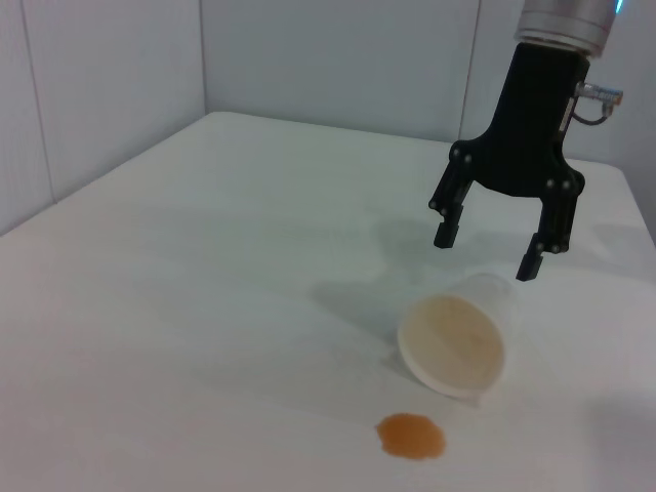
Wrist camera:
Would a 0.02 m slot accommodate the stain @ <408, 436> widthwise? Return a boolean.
false
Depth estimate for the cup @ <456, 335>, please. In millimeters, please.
approx. 438 mm
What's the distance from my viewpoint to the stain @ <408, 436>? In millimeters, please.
approx. 378 mm
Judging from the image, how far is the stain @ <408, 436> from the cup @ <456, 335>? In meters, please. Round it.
approx. 0.09 m
